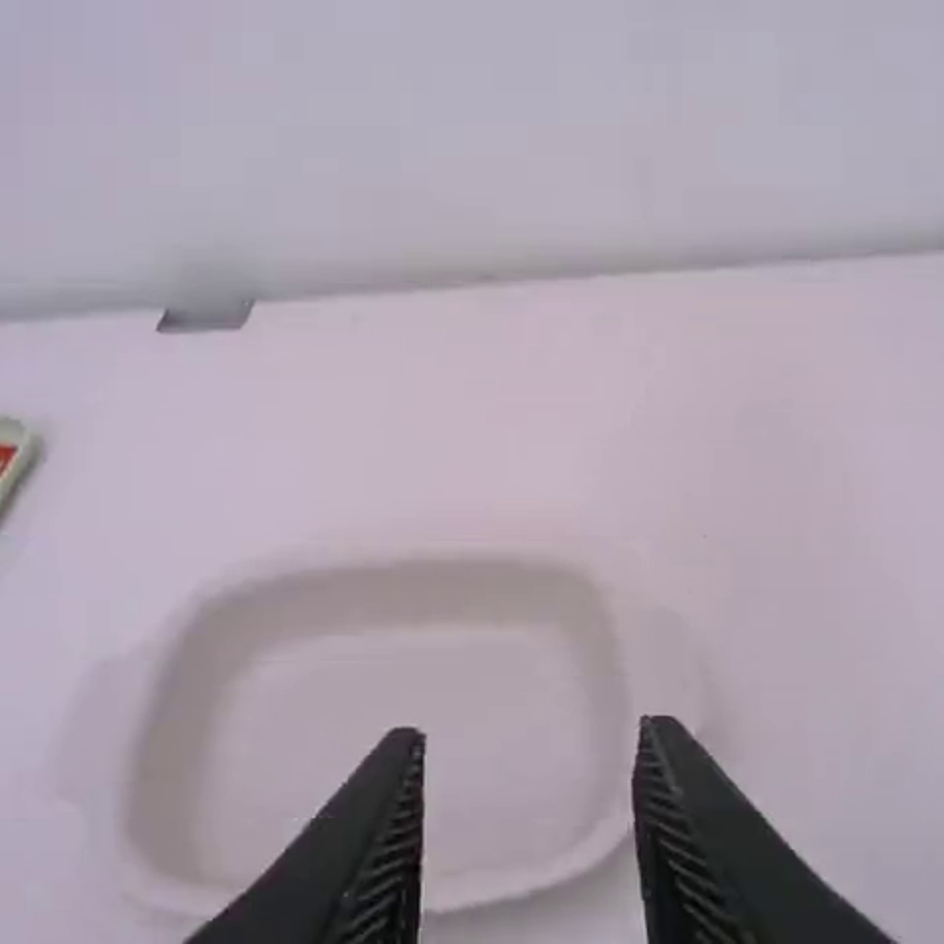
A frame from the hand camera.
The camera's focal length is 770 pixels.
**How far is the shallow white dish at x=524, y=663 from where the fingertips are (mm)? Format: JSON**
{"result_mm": 243}

